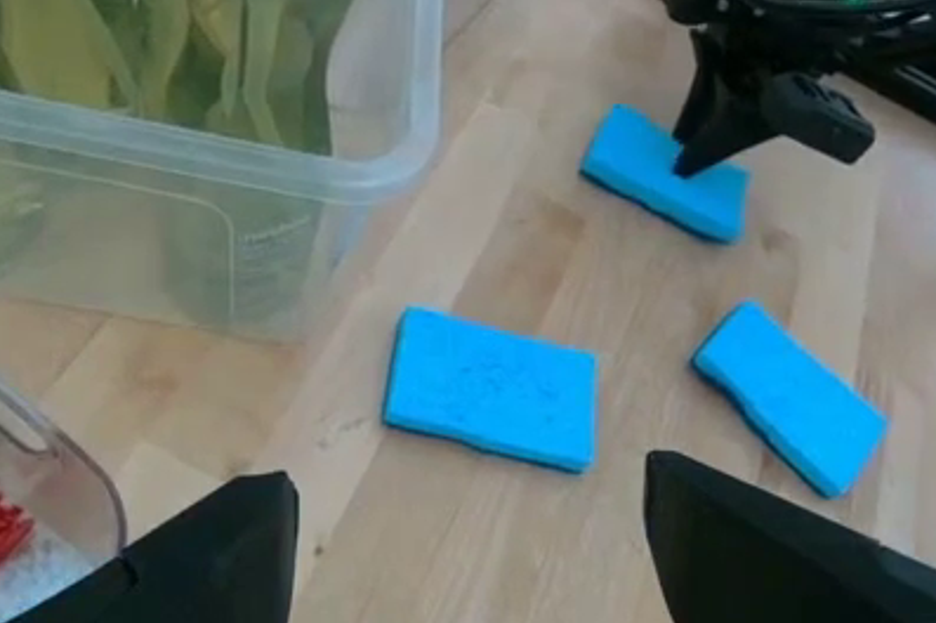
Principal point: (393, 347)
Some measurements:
(1) Find the blue sponge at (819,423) in the camera frame (x forward, y right, z down) and report its coordinates in metres.
Solution: (0.414, 0.233, 0.042)
